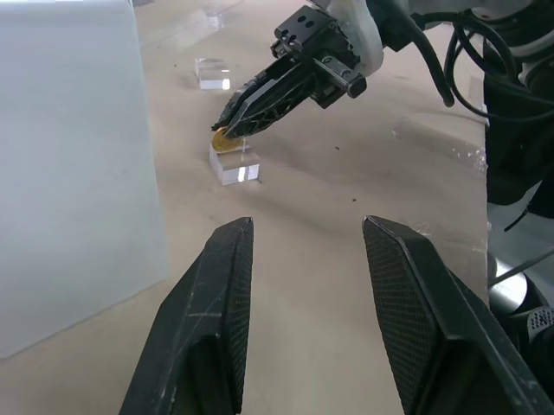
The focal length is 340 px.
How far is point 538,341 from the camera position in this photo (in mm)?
275

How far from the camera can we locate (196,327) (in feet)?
0.20

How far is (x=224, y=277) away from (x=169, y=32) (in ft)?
1.40

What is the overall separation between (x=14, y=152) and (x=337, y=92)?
0.630 feet

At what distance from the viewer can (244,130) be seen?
23.3 centimetres

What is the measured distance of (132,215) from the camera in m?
0.15

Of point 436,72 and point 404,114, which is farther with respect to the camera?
point 404,114

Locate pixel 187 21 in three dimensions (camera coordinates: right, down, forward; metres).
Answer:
(-0.120, -0.246, 0.443)

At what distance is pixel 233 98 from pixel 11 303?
0.17m

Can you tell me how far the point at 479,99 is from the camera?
1.321 ft

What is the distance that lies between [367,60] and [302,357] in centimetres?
18.6

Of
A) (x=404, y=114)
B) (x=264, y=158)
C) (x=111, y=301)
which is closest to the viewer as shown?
(x=111, y=301)

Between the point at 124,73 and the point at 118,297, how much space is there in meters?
0.11

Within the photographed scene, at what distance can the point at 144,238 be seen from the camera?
159mm

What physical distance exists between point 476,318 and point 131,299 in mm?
155

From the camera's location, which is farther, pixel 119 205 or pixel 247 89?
pixel 247 89

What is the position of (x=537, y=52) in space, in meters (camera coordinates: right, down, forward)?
(0.199, -0.122, 0.263)

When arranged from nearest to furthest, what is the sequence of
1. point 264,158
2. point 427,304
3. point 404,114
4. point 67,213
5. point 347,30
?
point 427,304
point 67,213
point 347,30
point 264,158
point 404,114

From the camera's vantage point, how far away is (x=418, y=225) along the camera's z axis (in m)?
0.24

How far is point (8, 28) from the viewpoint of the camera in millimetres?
80

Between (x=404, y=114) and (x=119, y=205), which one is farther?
(x=404, y=114)

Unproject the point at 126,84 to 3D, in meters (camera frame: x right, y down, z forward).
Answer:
(-0.048, -0.040, 0.107)

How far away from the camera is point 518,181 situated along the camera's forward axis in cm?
88.8
